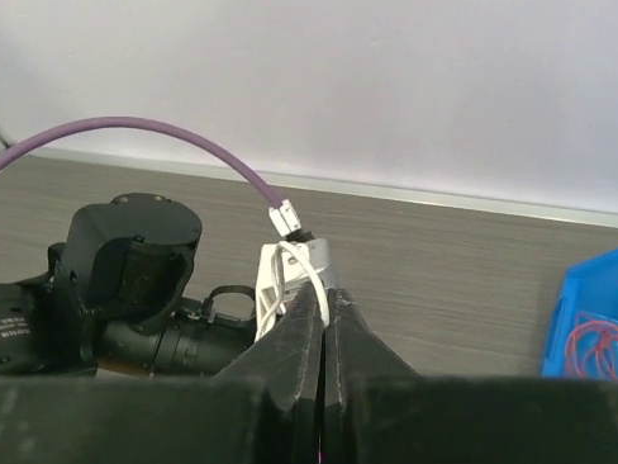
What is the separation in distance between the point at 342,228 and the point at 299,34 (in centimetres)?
24.6

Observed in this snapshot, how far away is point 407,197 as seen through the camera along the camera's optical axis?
26.82 inches

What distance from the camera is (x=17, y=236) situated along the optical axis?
2.426 ft

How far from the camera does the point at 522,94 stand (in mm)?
537

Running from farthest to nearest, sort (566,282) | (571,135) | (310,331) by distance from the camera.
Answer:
(571,135)
(566,282)
(310,331)

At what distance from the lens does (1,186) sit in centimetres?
81.2

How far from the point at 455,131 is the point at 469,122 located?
2.2 centimetres

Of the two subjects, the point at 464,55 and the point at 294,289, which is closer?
the point at 294,289

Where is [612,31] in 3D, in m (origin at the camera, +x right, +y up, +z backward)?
(0.290, 0.192, -0.458)

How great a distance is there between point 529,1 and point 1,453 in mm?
539

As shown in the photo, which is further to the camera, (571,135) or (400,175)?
(400,175)

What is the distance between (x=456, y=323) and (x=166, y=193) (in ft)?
1.499

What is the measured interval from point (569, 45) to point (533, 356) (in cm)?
32.3

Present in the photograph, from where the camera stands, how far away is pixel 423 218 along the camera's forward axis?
65.2cm

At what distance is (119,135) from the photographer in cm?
79.2

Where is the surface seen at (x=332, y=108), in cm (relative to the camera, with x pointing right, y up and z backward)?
(3.0, 15.7, -63.2)

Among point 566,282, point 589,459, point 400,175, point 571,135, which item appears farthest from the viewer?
point 400,175

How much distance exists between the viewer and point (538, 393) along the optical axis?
0.033 m

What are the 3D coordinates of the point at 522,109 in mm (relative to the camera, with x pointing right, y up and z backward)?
(243, 139, -552)

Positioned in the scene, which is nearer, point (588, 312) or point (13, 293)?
point (13, 293)

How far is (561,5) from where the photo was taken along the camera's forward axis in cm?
45.4

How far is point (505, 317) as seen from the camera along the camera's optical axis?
1.807 ft

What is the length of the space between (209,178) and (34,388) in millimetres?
739
